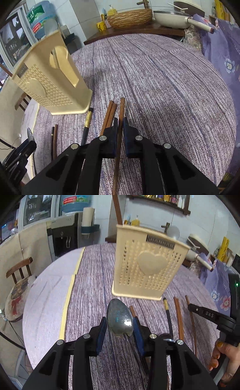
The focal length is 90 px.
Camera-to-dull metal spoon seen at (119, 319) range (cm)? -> 11.1 centimetres
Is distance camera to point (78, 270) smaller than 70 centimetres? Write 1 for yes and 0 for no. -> 1
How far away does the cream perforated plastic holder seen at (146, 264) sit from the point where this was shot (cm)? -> 15.2 centimetres
